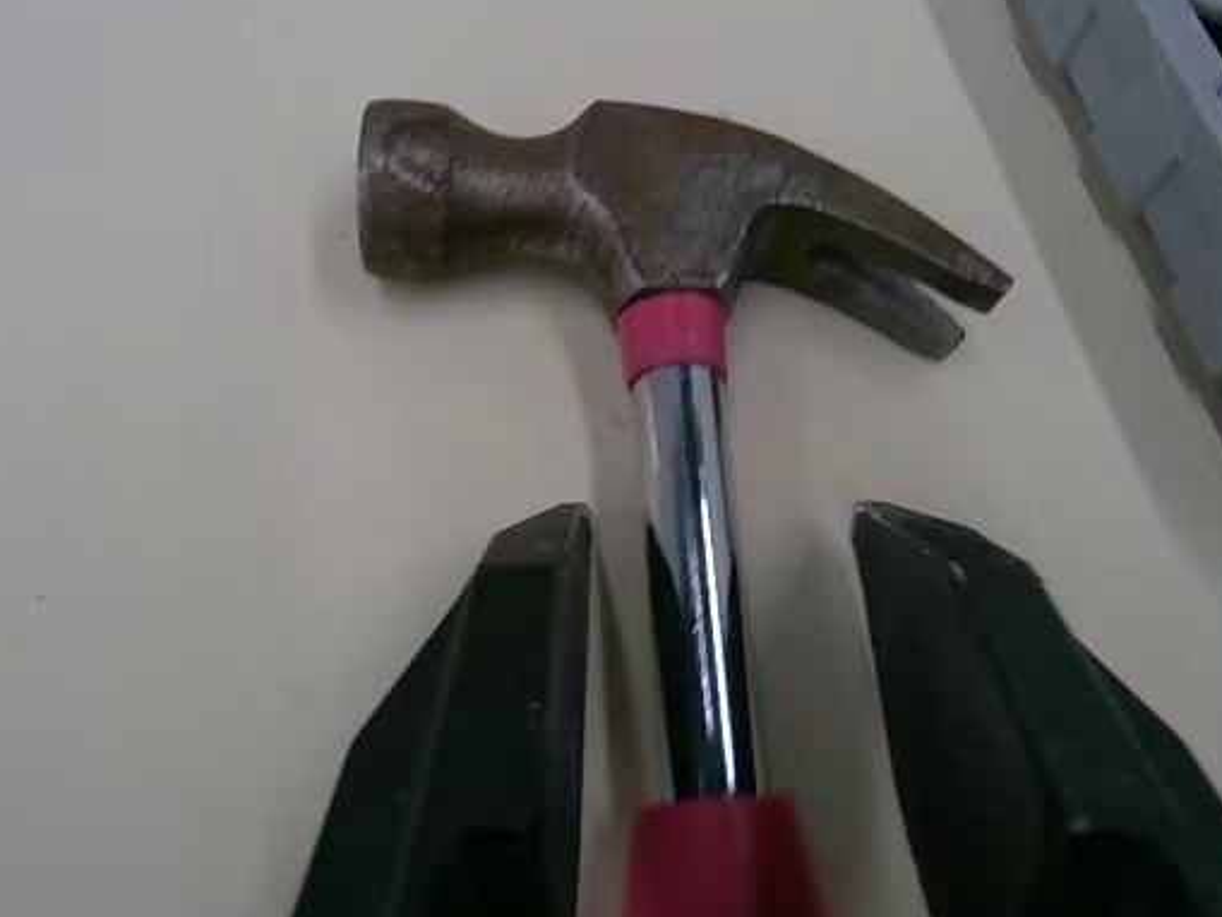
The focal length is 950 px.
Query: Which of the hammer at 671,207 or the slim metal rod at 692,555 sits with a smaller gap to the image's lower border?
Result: the slim metal rod
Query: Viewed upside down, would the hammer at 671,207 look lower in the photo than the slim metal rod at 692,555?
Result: yes
